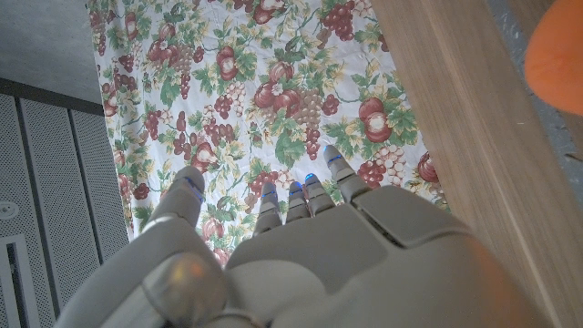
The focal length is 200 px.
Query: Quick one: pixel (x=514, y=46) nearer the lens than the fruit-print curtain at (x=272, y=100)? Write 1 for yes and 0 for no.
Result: 1
